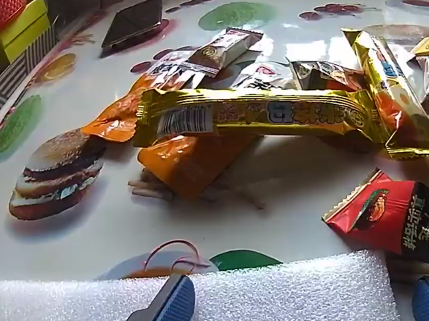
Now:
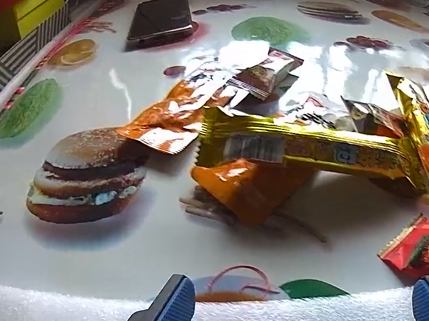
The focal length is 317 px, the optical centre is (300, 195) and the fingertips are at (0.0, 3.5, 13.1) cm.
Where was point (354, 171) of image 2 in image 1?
[296, 130]
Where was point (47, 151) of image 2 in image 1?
[27, 159]
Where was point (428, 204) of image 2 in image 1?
[387, 157]
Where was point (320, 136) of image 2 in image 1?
[249, 97]
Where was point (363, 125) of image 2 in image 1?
[308, 82]
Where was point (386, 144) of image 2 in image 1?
[328, 97]
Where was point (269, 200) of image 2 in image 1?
[207, 172]
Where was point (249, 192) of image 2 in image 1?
[188, 167]
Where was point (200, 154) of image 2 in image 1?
[137, 135]
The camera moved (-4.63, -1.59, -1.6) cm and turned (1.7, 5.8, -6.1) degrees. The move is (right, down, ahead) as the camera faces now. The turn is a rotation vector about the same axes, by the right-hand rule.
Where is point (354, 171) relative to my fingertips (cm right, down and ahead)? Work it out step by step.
Same point in image 1: (296, 130)
Lens distortion: small
With the camera's turn undone = (296, 130) rotated by (-1.7, -5.8, 6.1) degrees = (270, 138)
Parallax in x = 270 - 354 = -84 px
Pixels from centre = 270 - 300 = -30 px
Depth = (focal length * move right - pixels from centre * move ahead) / parallax = (317 * (-4.63) - (-30) * (-1.6)) / (-84) = (-1467.71 - 48) / (-84) = -1515.71 / (-84) = 18.0 cm
Right of the camera = (x - centre x) * depth / focal length = (354 - 300) * 18.0 / 317 = 3.1 cm
Down from the camera = (y - centre y) * depth / focal length = (171 - 195) * 18.0 / 317 = -1.4 cm
From the fingertips = (right, down, depth) - fingertips = (3.1, -1.4, 18.0) - (0.0, 3.5, 13.1) = (3.1, -4.9, 4.9) cm
Between the fingers? no
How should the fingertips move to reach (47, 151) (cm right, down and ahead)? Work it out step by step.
Same point in image 1: (27, 159)
Lens distortion: too large to triangulate
Depth ~ 18.0 cm
Right of the camera ~ -19.0 cm
Down from the camera ~ -3.3 cm
From the fingertips = (right, down, depth) - fingertips = (-19.0, -3.3, 18.0) - (0.0, 3.5, 13.1) = (-19.0, -6.8, 4.9) cm
Between the fingers? no
